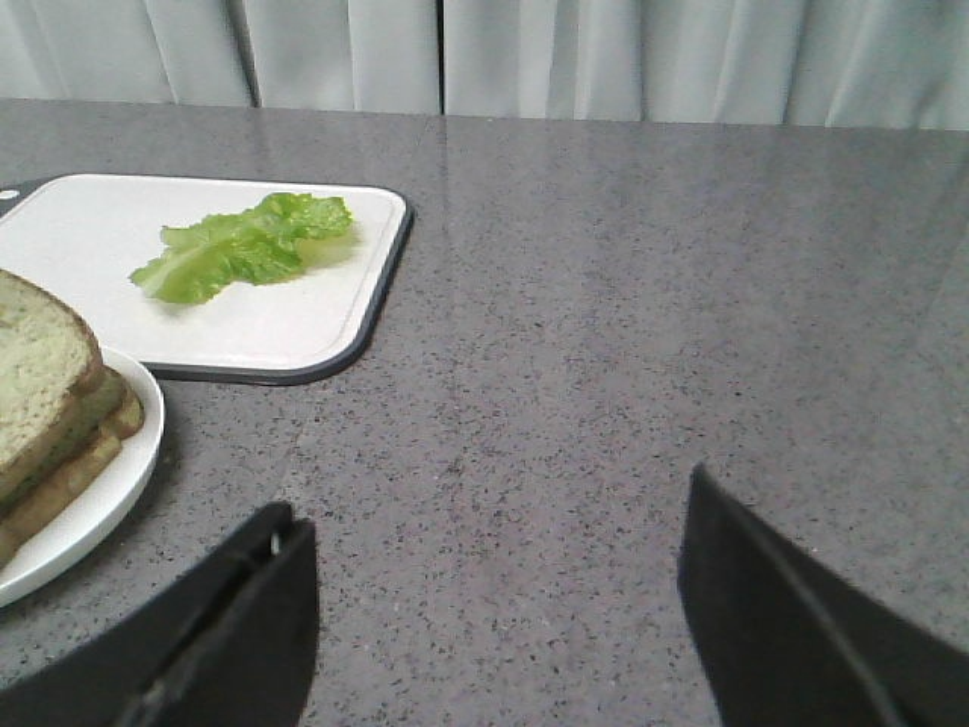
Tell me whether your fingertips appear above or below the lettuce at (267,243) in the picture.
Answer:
below
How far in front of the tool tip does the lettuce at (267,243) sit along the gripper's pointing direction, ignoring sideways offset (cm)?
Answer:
about 40.2 cm
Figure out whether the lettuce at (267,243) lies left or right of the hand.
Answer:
left
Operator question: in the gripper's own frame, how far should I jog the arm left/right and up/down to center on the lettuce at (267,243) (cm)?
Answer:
left 15.1 cm and down 4.2 cm
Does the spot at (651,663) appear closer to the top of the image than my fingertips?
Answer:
no
